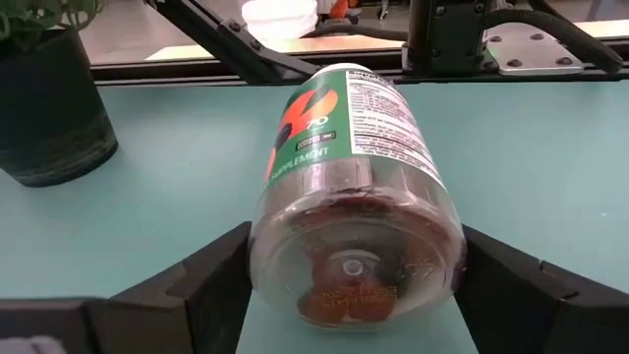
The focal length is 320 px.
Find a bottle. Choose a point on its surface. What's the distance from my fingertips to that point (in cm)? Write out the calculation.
Where the fingertips would meet: at (346, 232), depth ≈ 10.9 cm
Bottle: at (357, 242), depth ≈ 7.6 cm
Forward = object depth − fingertip depth = 7.6 − 10.9 = -3.3 cm
Right of the fingertips ≈ -0.1 cm
Down from the fingertips ≈ -0.3 cm
Distance = √(forward² + right² + down²) = √((-3.3)² + (-0.1)² + (-0.3)²) = 3.3 cm
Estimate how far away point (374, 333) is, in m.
0.103
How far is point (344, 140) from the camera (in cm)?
8.6
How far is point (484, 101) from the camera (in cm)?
20.1
